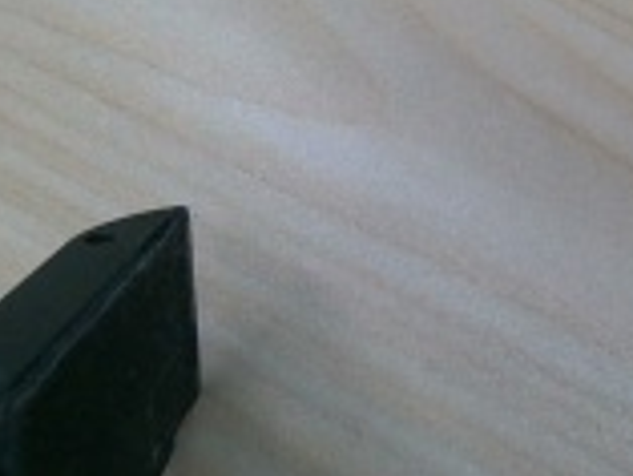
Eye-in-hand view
> the depth at point (x=18, y=296)?
74 mm
> For this image, is point (x=397, y=147) less than 60 mm away from the camera?
no
> Estimate how far from the lens point (x=324, y=231) is.
114 mm
